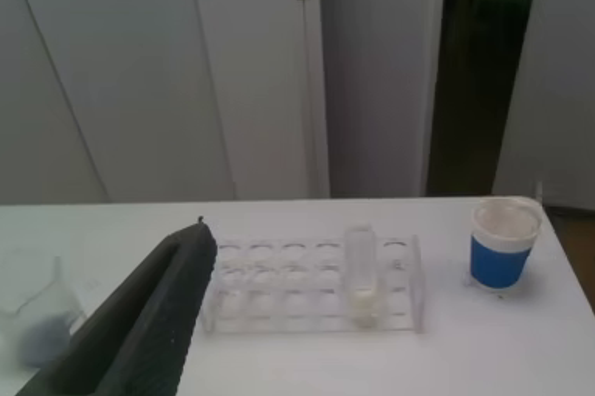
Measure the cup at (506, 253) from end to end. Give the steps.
True size ≈ 10.3 cm
Opposite edges: (506, 198), (506, 288)
Apparent size = 288 − 198 = 90 px
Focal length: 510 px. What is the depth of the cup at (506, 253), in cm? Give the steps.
Distance from the camera = focal length × true size ÷ apparent size = 510 × 10.3 ÷ 90 = 58.4 cm
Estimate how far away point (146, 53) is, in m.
1.272
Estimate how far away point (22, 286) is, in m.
0.466
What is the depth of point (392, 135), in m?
1.334
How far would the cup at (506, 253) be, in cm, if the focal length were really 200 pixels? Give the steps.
Distance from the camera = focal length × true size ÷ apparent size = 200 × 10.3 ÷ 90 = 22.9 cm
